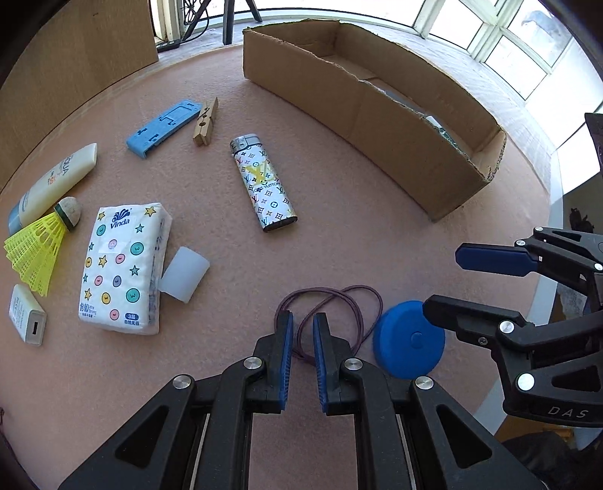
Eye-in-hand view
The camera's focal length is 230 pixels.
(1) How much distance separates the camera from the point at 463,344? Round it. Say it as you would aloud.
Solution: fourteen centimetres
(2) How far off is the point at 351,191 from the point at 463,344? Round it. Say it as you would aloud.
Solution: fourteen centimetres
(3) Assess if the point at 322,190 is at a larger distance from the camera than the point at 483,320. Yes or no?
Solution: yes
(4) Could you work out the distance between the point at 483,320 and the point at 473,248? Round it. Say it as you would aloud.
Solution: six centimetres
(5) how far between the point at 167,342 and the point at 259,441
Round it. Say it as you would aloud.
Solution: eight centimetres
